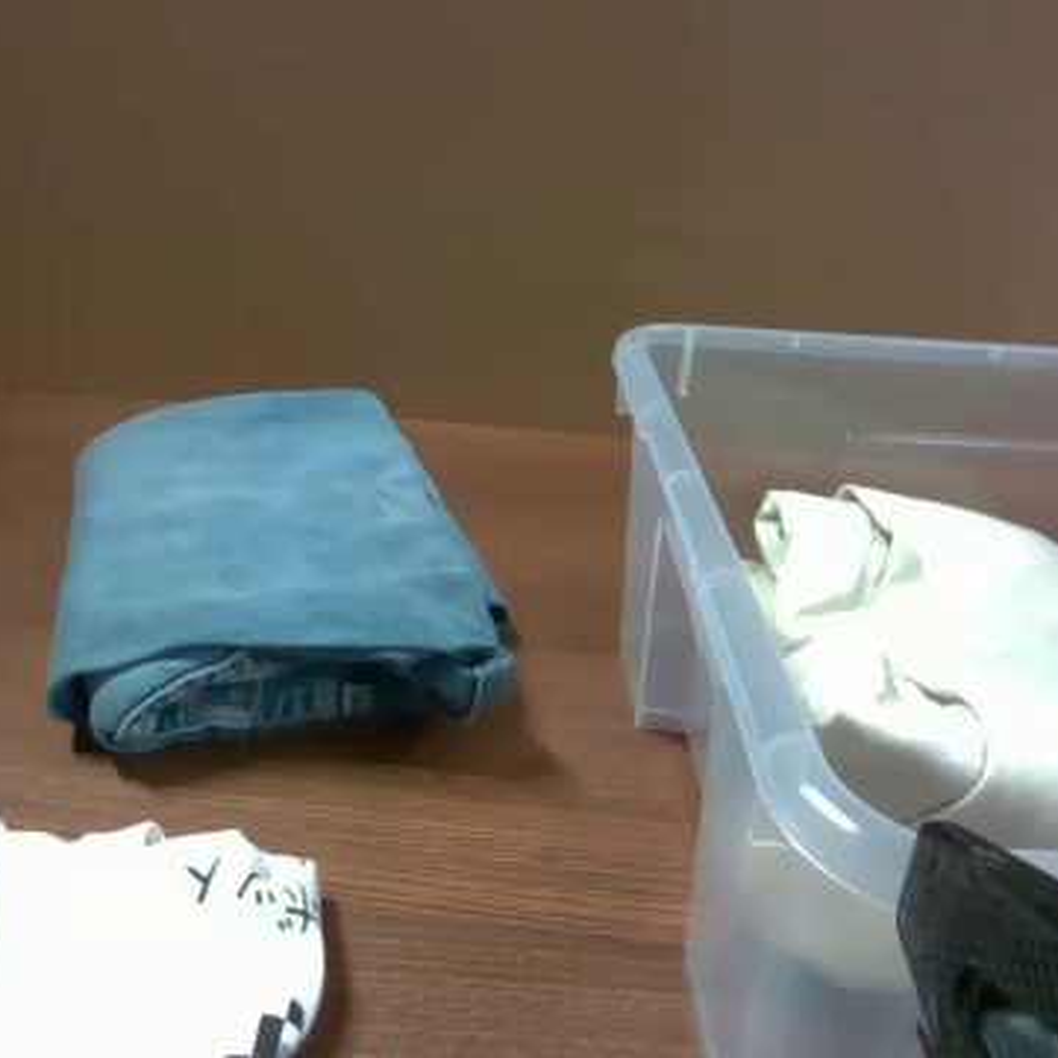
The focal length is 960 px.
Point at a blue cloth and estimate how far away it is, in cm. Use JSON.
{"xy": [280, 598], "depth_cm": 35.2}
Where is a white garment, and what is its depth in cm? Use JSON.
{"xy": [148, 953], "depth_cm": 24.3}
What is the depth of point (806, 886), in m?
0.16
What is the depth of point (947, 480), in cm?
39.0
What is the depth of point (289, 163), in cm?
55.4
